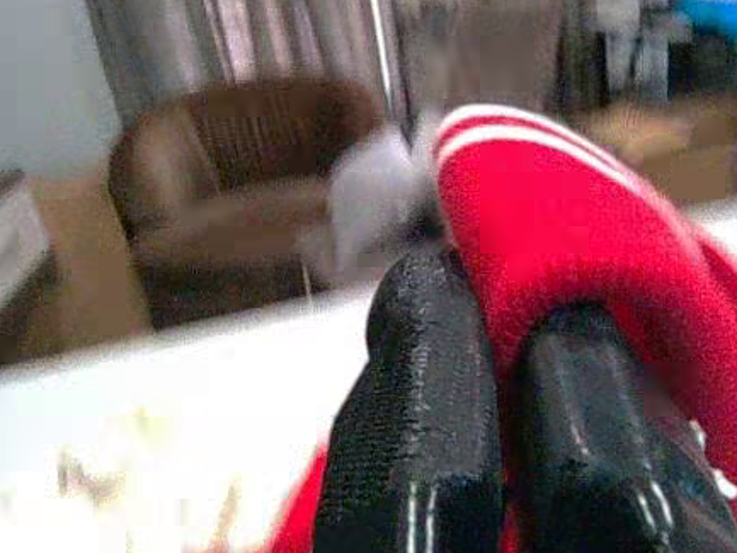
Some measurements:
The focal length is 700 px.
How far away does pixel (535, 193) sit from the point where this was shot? Maybe 3.3 in.
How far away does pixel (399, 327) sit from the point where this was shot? Maybe 2.8 in.
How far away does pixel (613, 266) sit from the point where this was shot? Maybe 2.8 in.
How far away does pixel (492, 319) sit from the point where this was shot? Maybe 2.8 in.
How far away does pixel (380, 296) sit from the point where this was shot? Maybe 3.2 in.
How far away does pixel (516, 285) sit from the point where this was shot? Maybe 2.8 in.
